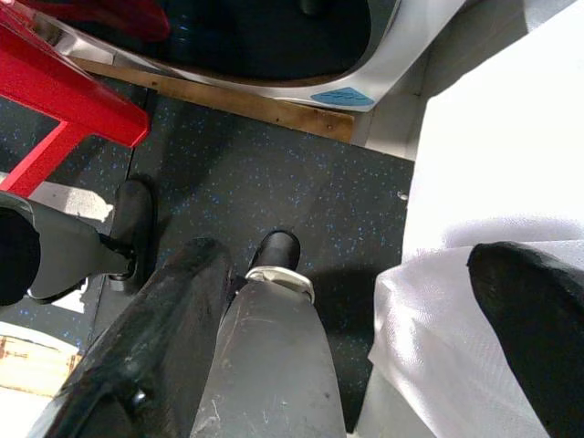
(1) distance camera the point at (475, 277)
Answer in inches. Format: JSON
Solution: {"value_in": 3.9}
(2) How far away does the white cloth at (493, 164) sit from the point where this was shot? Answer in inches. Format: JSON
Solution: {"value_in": 8.9}
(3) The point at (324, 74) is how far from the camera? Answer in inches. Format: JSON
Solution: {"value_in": 19.1}
